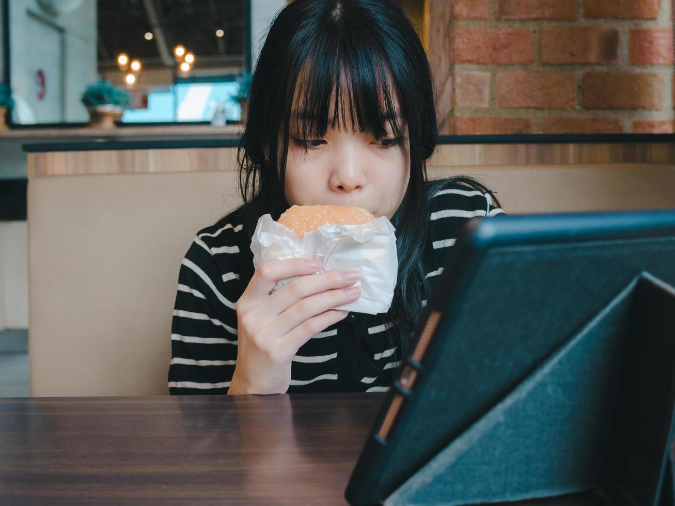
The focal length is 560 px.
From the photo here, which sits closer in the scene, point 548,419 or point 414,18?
point 548,419

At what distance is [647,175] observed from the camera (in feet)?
4.61

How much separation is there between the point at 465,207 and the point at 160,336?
76cm

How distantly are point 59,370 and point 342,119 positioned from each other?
94 cm

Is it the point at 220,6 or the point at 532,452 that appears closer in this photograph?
the point at 532,452

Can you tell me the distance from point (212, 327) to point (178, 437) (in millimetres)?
601

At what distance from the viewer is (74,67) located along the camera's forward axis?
5151 mm

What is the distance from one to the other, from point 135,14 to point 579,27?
4620mm

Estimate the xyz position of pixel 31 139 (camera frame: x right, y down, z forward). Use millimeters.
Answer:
(-2341, -869, 4381)

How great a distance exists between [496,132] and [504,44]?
258 mm

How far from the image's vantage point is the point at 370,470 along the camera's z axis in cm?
33

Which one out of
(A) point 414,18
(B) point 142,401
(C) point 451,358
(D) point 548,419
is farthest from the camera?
(A) point 414,18

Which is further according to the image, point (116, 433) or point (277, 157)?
point (277, 157)

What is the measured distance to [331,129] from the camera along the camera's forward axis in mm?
889

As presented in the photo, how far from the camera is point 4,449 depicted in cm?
49

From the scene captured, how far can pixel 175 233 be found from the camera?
134cm

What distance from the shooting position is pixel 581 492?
1.28 ft

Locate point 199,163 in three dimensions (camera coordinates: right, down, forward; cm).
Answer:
(-35, -23, 144)

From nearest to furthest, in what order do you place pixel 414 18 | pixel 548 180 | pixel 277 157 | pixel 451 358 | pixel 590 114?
pixel 451 358 → pixel 277 157 → pixel 414 18 → pixel 548 180 → pixel 590 114

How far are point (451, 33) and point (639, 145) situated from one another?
632mm

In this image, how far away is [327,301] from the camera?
76cm

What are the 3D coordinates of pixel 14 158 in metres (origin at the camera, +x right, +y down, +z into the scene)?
(-2.54, -0.74, 4.50)

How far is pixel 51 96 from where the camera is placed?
16.5ft
